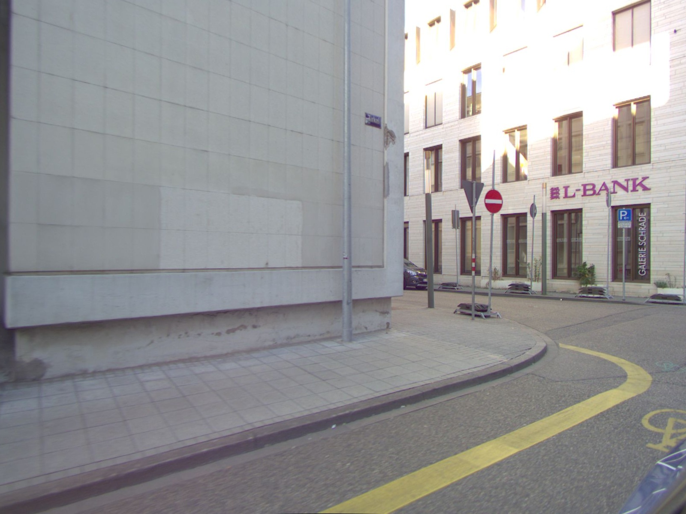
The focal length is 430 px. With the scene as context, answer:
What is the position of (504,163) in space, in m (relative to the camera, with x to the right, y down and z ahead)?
(8.03, -4.47, 21.40)

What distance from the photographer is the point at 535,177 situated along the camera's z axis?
20.1 m

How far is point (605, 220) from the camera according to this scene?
1793 cm

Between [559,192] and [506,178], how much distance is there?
10.2 ft

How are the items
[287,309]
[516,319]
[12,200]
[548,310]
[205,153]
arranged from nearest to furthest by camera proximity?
[12,200] → [205,153] → [287,309] → [516,319] → [548,310]

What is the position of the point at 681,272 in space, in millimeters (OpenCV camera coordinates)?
(12450, 540, 16090)

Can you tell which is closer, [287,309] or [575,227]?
[287,309]

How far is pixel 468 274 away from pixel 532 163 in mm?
6119

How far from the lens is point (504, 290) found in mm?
18975

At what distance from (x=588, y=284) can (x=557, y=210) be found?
3530mm

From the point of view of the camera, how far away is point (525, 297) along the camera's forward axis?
52.0 ft

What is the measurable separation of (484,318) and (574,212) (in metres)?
15.4

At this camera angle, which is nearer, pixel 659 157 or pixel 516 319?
pixel 516 319

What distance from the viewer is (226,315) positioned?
578cm

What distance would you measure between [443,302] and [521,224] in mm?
10598

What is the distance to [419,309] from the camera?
11746mm

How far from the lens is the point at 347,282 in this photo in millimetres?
6753

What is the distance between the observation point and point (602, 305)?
1289 cm

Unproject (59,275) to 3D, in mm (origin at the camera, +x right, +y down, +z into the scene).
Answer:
(-2992, 187, 4404)

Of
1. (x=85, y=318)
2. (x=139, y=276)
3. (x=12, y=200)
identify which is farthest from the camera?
(x=139, y=276)

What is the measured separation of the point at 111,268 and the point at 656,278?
61.8 feet

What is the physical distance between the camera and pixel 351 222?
22.8 feet
